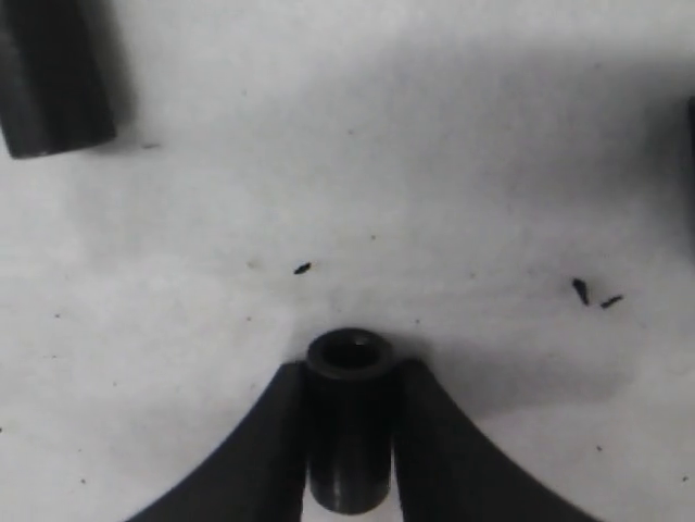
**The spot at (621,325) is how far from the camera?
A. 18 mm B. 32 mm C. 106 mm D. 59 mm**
C

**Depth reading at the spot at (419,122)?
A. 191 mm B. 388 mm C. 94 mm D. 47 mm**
C

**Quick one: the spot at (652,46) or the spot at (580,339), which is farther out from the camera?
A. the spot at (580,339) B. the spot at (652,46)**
A

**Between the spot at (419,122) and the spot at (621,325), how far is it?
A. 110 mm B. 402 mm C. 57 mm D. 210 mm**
C

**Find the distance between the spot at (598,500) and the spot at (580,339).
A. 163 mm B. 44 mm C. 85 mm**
B

